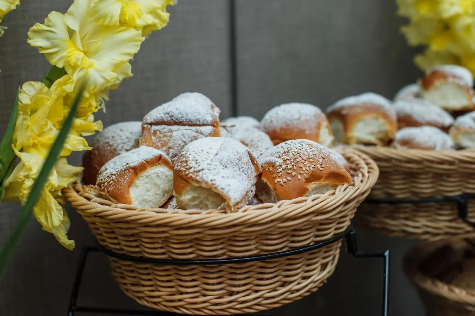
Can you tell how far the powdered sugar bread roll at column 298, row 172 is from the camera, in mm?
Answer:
~743 mm.
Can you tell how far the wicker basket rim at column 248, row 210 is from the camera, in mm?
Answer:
~696 mm.
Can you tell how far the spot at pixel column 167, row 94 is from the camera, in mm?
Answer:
~989 mm.
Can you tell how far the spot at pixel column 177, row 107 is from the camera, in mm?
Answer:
~805 mm.
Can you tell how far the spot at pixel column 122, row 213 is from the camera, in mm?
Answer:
~693 mm.
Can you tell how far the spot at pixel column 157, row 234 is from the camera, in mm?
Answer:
~700 mm.
